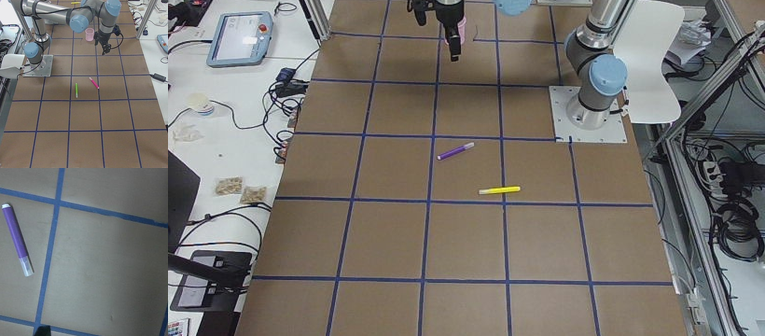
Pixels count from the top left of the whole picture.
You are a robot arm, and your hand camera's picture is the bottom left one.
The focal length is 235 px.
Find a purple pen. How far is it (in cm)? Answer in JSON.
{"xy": [17, 240], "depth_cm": 42.3}
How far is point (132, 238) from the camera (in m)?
0.431
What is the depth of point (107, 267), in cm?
44.0
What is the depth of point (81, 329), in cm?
46.1
